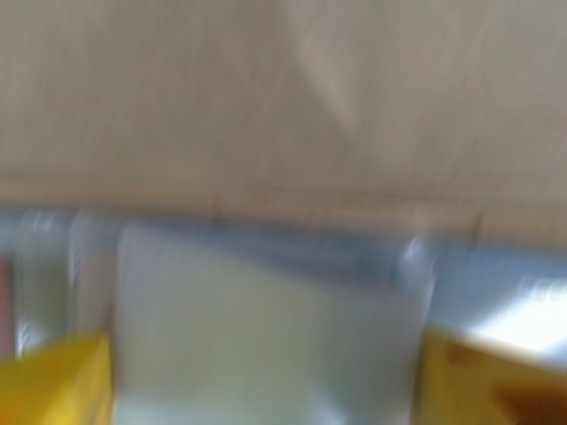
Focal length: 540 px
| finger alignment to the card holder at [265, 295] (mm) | right: 2 / up: 20 |
